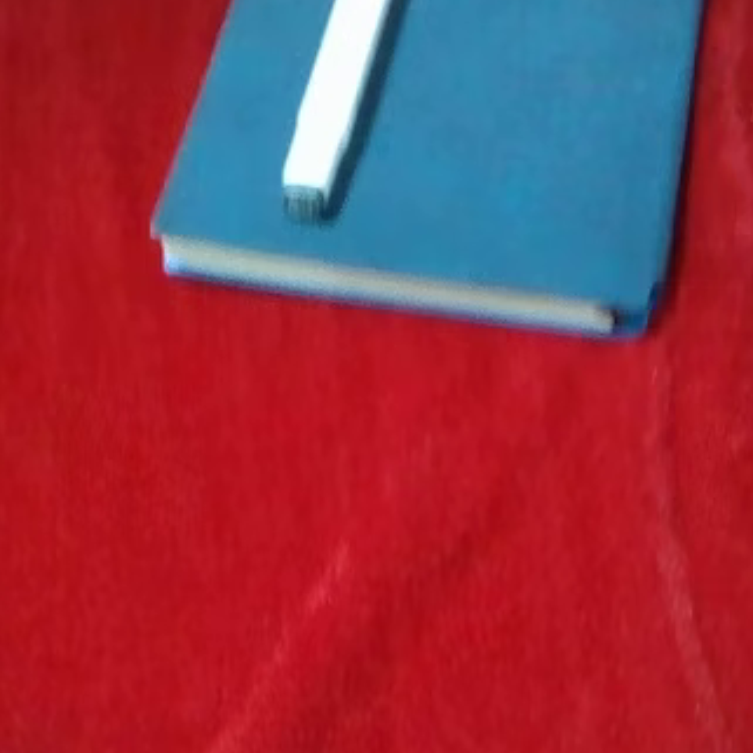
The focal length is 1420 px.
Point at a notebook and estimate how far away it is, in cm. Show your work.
Pixel: (510, 191)
Edge pixels: (204, 78), (683, 139)
Apparent size = √((683 − 204)² + (139 − 78)²) = 483 px
Physical size ≈ 15.7 cm
Distance from the camera = focal length × physical size / apparent size = 1420 × 15.7 / 483 = 46.2 cm
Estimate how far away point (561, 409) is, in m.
0.423
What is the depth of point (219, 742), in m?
0.376
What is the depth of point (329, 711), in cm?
37.9
